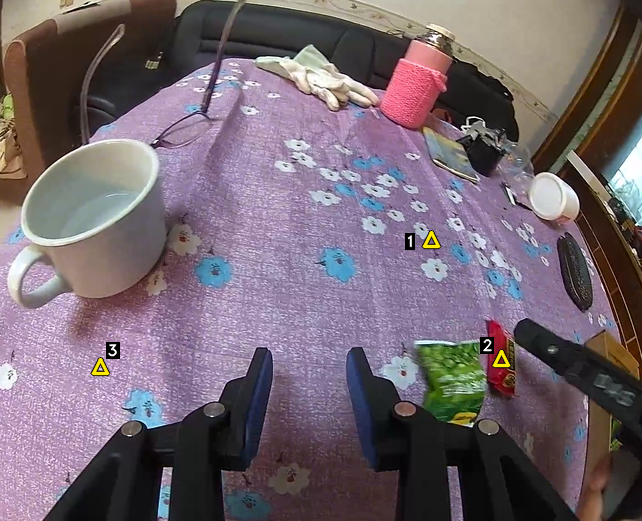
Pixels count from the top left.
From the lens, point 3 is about 111 millimeters away.
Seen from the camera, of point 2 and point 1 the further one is point 1.
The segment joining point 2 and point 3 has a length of 272 millimeters.
